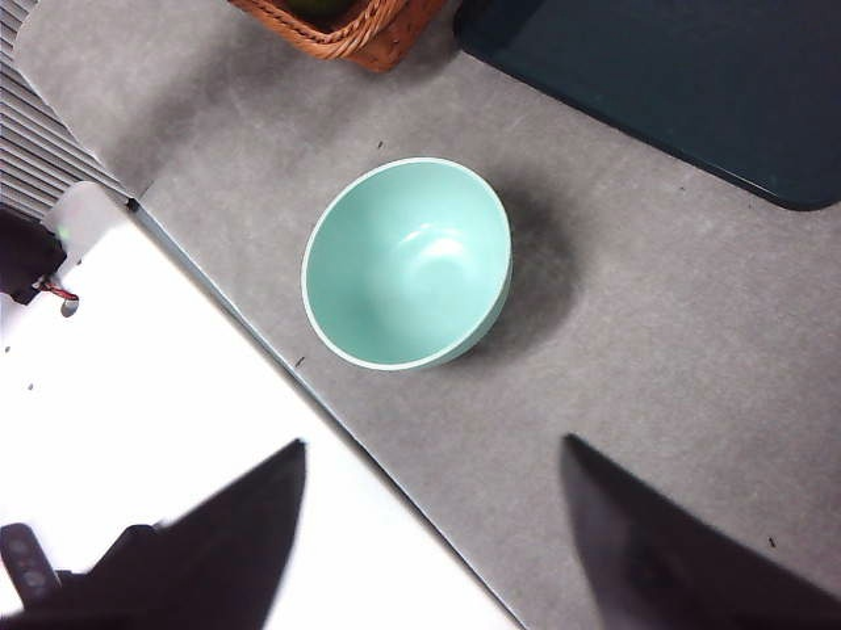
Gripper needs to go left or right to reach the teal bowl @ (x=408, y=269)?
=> Easy: left.
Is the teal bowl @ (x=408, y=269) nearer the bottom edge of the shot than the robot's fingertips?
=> No.
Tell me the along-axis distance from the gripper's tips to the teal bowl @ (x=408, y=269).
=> Estimated 25 cm.
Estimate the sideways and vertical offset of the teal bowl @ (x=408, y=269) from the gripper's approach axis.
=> It's 1 cm left and 4 cm down.
